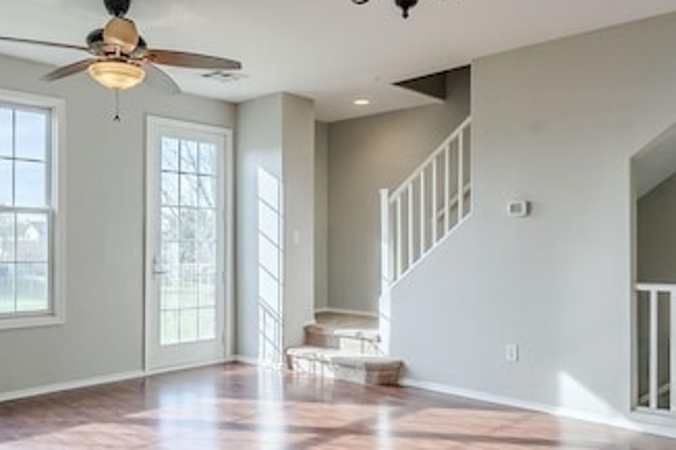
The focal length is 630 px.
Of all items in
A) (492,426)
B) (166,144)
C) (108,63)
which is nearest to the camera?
(108,63)

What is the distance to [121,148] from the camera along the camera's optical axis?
6.11 metres

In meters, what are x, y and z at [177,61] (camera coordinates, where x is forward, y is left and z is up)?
(3.84, 0.97, 0.98)

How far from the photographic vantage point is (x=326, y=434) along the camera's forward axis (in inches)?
169

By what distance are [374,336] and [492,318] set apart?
1385 millimetres

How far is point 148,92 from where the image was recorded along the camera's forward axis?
6259 mm

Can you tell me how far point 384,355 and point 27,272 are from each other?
10.8 feet

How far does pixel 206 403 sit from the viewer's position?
16.7ft

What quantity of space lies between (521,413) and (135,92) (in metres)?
4.54

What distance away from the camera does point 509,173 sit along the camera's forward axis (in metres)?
5.24

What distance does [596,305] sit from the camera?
468cm

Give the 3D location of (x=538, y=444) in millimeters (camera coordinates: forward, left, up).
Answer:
(4126, -1312, -1449)

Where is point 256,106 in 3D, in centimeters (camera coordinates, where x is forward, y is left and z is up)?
(691, 89, 127)

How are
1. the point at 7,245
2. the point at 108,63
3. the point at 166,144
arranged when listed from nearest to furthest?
the point at 108,63 < the point at 7,245 < the point at 166,144

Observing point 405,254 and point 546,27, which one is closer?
point 546,27

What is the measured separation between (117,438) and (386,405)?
2.08 meters

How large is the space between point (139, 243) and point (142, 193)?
0.49m

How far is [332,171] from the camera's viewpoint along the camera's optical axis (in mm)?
8371

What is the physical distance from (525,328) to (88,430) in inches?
133

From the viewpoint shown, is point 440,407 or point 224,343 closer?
point 440,407

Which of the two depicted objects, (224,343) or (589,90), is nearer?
(589,90)

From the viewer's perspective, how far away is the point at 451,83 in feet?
23.3

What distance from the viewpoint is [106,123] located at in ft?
19.7
